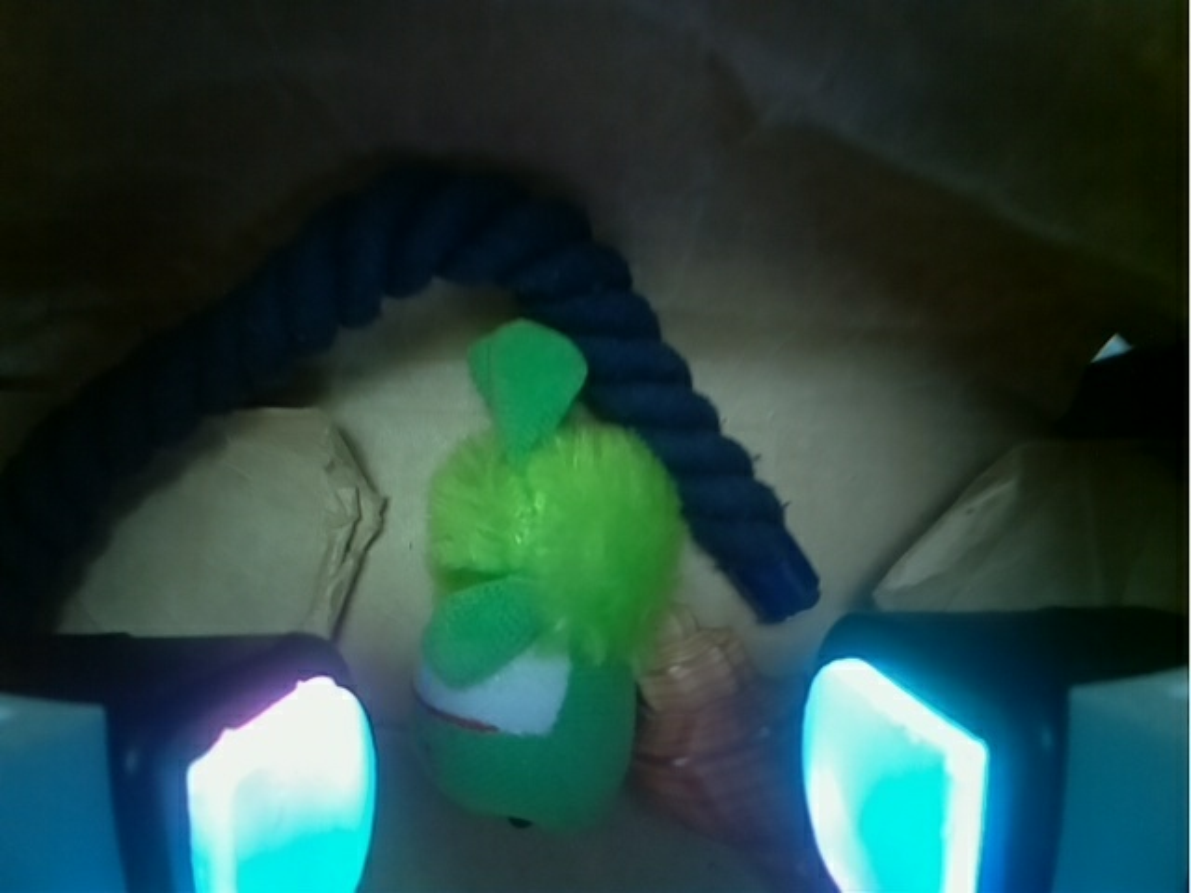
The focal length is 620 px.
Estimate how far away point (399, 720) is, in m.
0.116
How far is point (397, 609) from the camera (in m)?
0.119
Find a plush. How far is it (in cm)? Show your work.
Location: (555, 519)
Endpoints: (482, 812), (582, 419)
Size in pixels = √((582 − 482)² + (812 − 419)²) = 406 px
Actual size ≈ 5.7 cm
Depth = focal length × actual size / size in pixels = 620 × 5.7 / 406 = 8.7 cm
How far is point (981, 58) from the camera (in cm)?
6.6
